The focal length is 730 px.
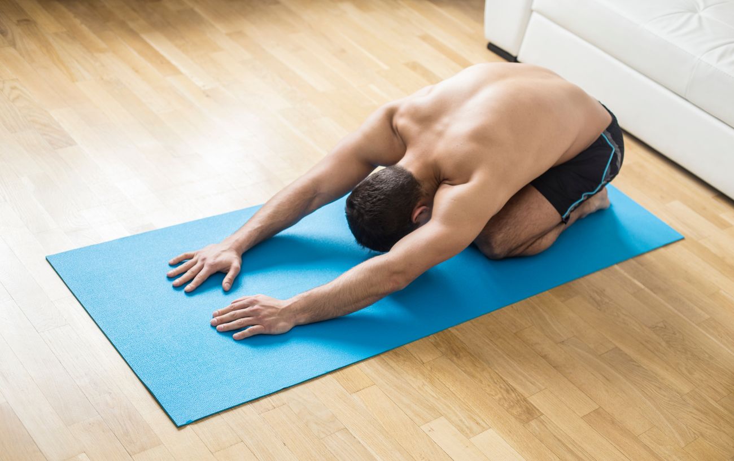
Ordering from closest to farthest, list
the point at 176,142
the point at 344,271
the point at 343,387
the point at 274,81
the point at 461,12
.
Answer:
the point at 343,387, the point at 344,271, the point at 176,142, the point at 274,81, the point at 461,12

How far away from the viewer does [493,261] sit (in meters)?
2.43

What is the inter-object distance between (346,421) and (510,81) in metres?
1.14

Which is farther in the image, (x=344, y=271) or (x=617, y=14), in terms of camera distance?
(x=617, y=14)

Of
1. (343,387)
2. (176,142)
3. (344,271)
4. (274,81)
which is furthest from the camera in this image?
(274,81)

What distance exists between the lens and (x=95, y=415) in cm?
169

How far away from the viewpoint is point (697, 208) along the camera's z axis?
289cm

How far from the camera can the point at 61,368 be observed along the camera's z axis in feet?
5.87

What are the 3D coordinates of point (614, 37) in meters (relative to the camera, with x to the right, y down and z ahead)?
(1.05, -0.82, 3.11)

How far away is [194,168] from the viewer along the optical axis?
258cm

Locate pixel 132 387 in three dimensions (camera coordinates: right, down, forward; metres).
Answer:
(-0.57, 0.38, 1.78)

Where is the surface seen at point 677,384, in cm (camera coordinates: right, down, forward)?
(89, 44, 210)

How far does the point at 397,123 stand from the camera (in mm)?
2252

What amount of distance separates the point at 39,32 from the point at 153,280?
1.64 m

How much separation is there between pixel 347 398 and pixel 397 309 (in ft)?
1.27

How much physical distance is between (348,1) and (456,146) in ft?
7.10

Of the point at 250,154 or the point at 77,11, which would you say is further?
the point at 77,11

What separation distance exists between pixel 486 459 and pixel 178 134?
165 cm

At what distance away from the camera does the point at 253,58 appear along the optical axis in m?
3.30

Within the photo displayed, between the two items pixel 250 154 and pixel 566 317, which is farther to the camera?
pixel 250 154

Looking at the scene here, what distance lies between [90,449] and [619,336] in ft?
4.99

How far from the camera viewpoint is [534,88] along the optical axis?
7.37ft

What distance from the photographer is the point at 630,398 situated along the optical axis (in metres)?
2.02
